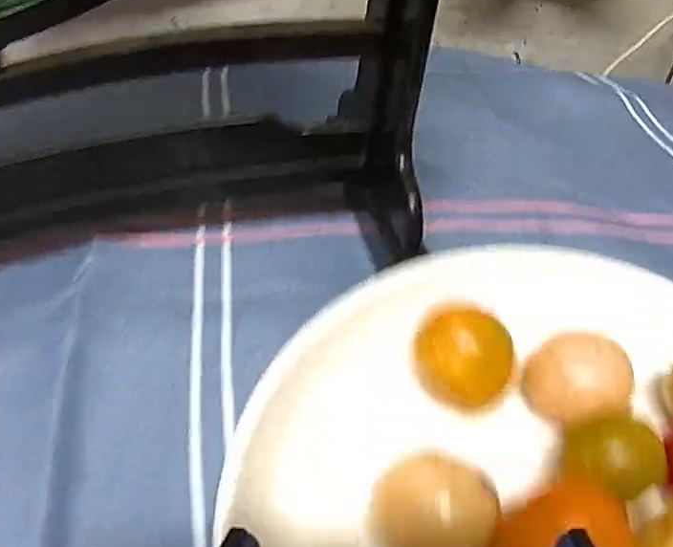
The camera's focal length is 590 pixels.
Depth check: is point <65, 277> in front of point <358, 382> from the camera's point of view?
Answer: Nope.
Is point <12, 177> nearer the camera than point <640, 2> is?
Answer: Yep.
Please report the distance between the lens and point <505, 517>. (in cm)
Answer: 15.5
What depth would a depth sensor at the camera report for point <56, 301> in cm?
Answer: 25.4
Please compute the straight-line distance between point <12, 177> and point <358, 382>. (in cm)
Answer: 18.7
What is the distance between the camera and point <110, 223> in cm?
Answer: 29.4
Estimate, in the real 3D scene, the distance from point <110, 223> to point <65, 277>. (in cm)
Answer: 4.1
